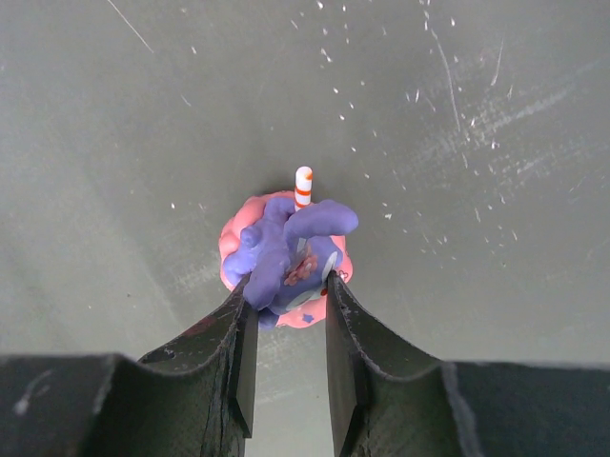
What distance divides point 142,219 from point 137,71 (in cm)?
7.6

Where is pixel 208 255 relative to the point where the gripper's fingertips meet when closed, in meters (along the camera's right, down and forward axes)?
(-0.048, -0.007, 0.051)

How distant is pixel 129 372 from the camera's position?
3.9 cm

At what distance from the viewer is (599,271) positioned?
0.171 m

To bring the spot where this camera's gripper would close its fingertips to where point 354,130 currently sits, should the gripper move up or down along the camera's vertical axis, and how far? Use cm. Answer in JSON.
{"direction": "up", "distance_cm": 6.8}

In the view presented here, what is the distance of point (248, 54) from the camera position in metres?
0.178

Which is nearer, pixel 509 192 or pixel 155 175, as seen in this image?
pixel 509 192

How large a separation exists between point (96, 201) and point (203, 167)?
0.066 metres

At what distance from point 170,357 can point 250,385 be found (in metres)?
0.045

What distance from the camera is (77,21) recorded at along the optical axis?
0.614ft

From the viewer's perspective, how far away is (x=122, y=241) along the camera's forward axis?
206mm

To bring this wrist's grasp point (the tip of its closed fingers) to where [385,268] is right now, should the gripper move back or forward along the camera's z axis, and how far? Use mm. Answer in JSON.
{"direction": "forward", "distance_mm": 38}

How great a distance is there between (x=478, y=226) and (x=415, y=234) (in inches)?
1.17

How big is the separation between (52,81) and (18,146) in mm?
42

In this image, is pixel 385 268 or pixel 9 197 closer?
pixel 385 268

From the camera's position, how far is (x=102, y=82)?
19.1cm

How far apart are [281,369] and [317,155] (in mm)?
117

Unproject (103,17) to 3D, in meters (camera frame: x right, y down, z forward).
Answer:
(-0.101, -0.107, 0.185)

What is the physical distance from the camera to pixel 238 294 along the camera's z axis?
11.7 centimetres

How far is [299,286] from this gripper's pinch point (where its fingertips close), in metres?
0.013

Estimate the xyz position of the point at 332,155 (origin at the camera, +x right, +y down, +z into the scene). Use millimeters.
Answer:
(13, -37, 181)

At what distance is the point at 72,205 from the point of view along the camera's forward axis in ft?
0.678

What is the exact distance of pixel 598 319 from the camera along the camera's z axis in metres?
0.175

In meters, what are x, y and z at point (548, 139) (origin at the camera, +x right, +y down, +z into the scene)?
(0.109, -0.041, 0.165)

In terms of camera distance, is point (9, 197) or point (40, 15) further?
point (9, 197)
